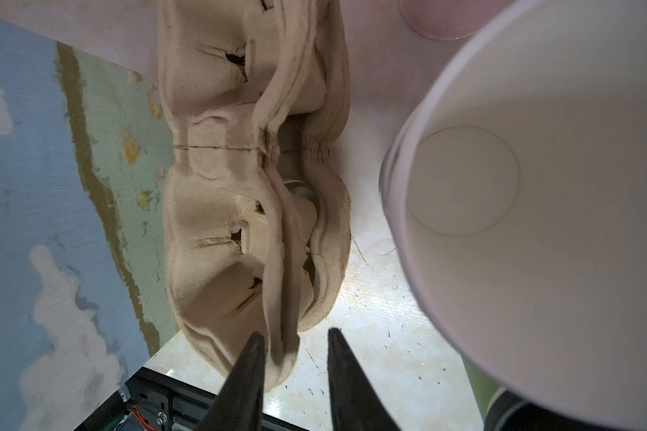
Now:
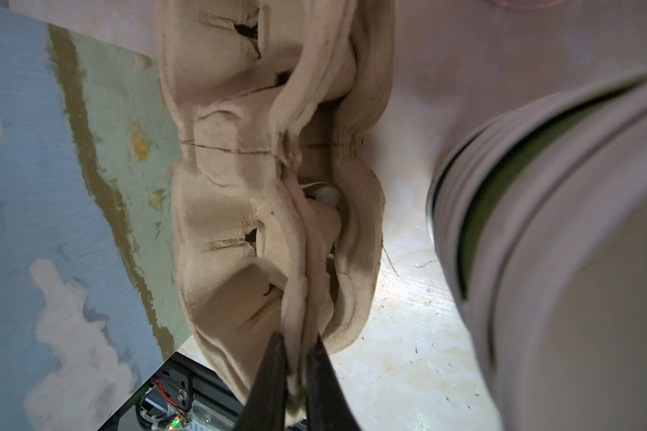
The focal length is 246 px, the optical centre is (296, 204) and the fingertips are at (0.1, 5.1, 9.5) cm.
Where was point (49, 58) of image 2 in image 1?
[56, 69]
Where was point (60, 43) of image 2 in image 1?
[65, 57]
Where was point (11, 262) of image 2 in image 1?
[14, 245]
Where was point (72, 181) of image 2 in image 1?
[70, 176]
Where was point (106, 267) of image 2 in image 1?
[97, 259]
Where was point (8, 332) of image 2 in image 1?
[9, 310]
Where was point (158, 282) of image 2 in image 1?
[144, 278]
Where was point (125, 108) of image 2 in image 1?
[118, 115]
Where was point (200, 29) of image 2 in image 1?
[196, 56]
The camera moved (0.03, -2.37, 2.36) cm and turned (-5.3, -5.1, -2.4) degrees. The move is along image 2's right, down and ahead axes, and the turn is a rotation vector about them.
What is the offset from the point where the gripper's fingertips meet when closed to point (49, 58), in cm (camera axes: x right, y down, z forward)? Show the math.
In image 1: (56, 69)
Lens distortion: small
With the camera's turn undone = (56, 69) rotated by (5.3, 5.1, 2.4) degrees = (90, 41)
Parallax in x = 90 - 49 = 41 px
Pixels from centre = 90 - 296 = -206 px
Depth = (focal length × move right - pixels from centre × move ahead) / parallax = (246 × 0.03 - (-206) × 2.36) / 41 = (7.38 - (-486.16)) / 41 = 493.54 / 41 = 12.0 cm
Right of the camera ≈ -12.1 cm
Down from the camera ≈ -6.7 cm
From the fingertips = (right, down, depth) - fingertips = (-12.1, -6.7, 12.0) - (0.1, 5.1, 9.5) = (-12.2, -11.8, 2.5) cm
Between the fingers? no
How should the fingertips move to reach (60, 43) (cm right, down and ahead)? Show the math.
In image 1: (65, 57)
Lens distortion: small
With the camera's turn undone = (65, 57) rotated by (5.3, 5.1, 2.4) degrees = (97, 28)
Parallax in x = 97 - 60 = 37 px
Pixels from centre = 97 - 296 = -199 px
Depth = (focal length × move right - pixels from centre × move ahead) / parallax = (246 × 0.03 - (-199) × 2.36) / 37 = (7.38 - (-469.64)) / 37 = 477.02 / 37 = 12.9 cm
Right of the camera ≈ -12.5 cm
Down from the camera ≈ -7.9 cm
From the fingertips = (right, down, depth) - fingertips = (-12.5, -7.9, 12.9) - (0.1, 5.1, 9.5) = (-12.6, -13.0, 3.4) cm
Between the fingers? no
